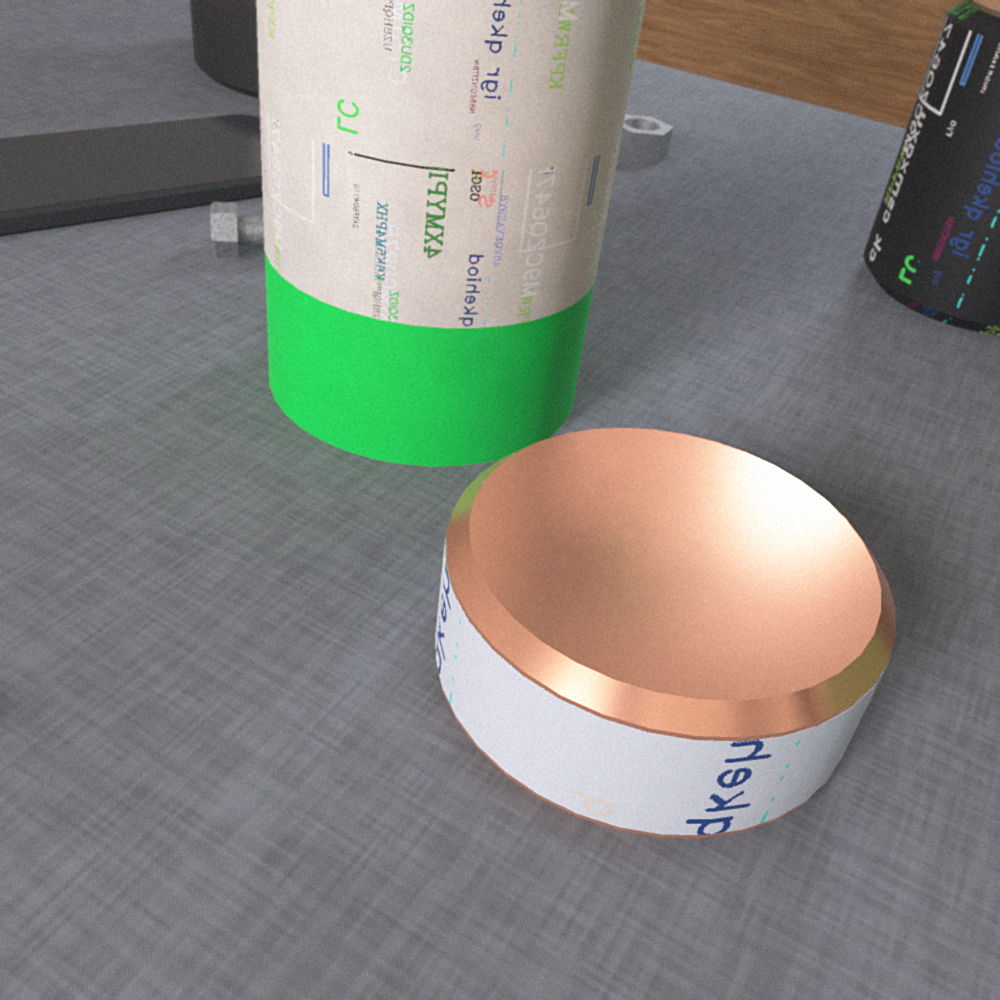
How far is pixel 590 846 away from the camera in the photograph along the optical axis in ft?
0.58

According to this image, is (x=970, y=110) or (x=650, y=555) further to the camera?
(x=970, y=110)

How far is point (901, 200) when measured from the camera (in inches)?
14.13

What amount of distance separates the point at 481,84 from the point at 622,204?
228mm

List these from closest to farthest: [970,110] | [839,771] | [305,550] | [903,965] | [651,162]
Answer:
[903,965] → [839,771] → [305,550] → [970,110] → [651,162]

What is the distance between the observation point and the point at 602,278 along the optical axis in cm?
36.2

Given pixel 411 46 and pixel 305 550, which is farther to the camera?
pixel 305 550

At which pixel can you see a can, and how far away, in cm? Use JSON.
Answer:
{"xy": [658, 630], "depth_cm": 17.1}

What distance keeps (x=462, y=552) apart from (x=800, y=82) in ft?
5.53

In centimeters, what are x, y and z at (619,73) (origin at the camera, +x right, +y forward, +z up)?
(2.6, 22.3, 9.4)

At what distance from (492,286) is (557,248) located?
1.8 cm

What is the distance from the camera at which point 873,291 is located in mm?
379

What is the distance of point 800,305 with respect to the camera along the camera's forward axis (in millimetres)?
363

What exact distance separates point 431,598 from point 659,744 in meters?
0.07

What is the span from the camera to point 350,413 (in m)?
0.26

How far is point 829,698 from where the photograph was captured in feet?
0.54

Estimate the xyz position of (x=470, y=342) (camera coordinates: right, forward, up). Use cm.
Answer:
(-0.7, 24.0, 3.7)

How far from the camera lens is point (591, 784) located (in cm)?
17.1
